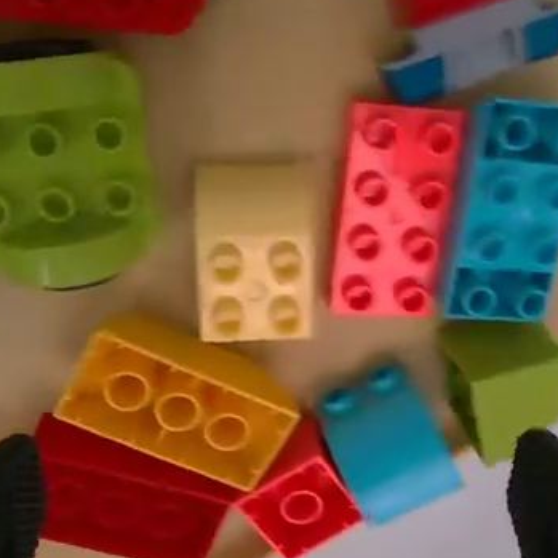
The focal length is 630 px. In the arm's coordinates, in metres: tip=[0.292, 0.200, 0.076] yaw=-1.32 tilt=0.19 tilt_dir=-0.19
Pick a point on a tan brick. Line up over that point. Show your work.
Tan brick: at (255, 253)
Spot straight below the gripper: (257, 282)
Gap right in the image ~ -0.001 m
Gap up in the image ~ 0.008 m
Image right, in the arm's axes = (cos(yaw), sin(yaw)) = (cos(-1.32), sin(-1.32)) = (0.248, -0.969)
Image up, in the arm's axes = (-sin(yaw), cos(yaw)) = (0.969, 0.248)
Move = gap right * image right + gap up * image up = -0.001 * (0.248, -0.969) + 0.008 * (0.969, 0.248) = (0.008, 0.003) m
New position = tip + move = (0.292, 0.200) + (0.008, 0.003) = (0.300, 0.203) m
Distance to move = sqrt(0.008**2 + 0.003**2) = 0.009 m
Lined up to begin with (within 0.02 m)? 0.009 < 0.02, so yes
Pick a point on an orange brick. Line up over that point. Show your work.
Orange brick: at (178, 402)
Spot straight below the gripper: (257, 282)
Gap right in the image ~ -0.025 m
Gap up in the image ~ -0.041 m
Image right, in the arm's axes = (cos(yaw), sin(yaw)) = (cos(-1.32), sin(-1.32)) = (0.248, -0.969)
Image up, in the arm's axes = (-sin(yaw), cos(yaw)) = (0.969, 0.248)
Move = gap right * image right + gap up * image up = -0.025 * (0.248, -0.969) + (-0.041) * (0.969, 0.248) = (-0.046, 0.014) m
New position = tip + move = (0.292, 0.200) + (-0.046, 0.014) = (0.246, 0.214) m
Distance to move = sqrt((-0.046)**2 + 0.014**2) = 0.048 m
Lined up to begin with (within 0.02 m)? 0.048 >= 0.02, so no
